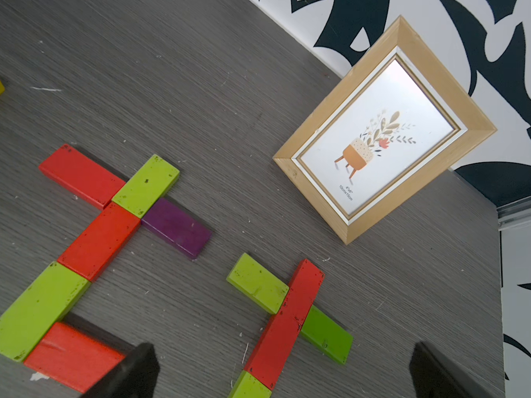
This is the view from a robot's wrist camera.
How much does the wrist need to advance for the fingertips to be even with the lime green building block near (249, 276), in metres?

0.143m

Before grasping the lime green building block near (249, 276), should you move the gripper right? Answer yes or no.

no

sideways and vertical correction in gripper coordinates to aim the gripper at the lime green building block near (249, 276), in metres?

left 0.041m, then down 0.090m

